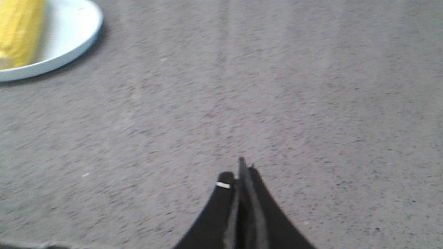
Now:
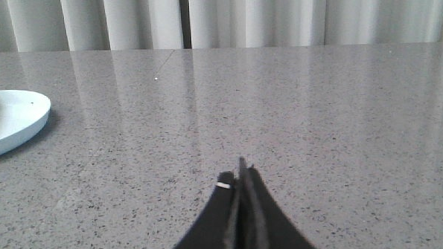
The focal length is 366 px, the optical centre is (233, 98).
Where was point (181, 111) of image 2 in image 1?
[218, 35]
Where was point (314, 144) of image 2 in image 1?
[337, 93]
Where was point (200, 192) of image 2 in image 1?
[232, 130]
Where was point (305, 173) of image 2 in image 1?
[324, 123]
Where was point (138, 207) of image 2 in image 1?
[181, 138]
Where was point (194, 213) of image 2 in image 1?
[227, 150]
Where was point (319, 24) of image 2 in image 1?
out of view
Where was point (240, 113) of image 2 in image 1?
[273, 46]
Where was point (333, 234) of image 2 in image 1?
[337, 185]
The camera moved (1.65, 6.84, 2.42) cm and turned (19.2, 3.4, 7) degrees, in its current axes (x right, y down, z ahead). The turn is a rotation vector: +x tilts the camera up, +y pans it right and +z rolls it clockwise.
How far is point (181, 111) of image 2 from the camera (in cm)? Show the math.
Match in image 1: (218, 35)
Lens distortion: small
Without the rotation = (218, 35) rotated by (-19.2, -3.4, -7) degrees = (196, 162)
Parallax in y = 162 − 111 = 51 px
Pixels from centre = 162 − 98 = 64 px
Depth = (focal length × move down − pixels from centre × move ahead) / parallax = (366 × 6.84 − 64 × 2.42) / 51 = (2503.44 − 154.88) / 51 = 2348.56 / 51 = 46.1 cm
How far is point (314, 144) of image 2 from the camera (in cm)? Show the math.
Match in image 1: (337, 93)
Lens distortion: small
Without the rotation = (337, 93) rotated by (-19.2, -3.4, -7) degrees = (324, 207)
Parallax in y = 207 − 144 = 63 px
Pixels from centre = 207 − 98 = 109 px
Depth = (focal length × move down − pixels from centre × move ahead) / parallax = (366 × 6.84 − 109 × 2.42) / 63 = (2503.44 − 263.78) / 63 = 2239.66 / 63 = 35.6 cm
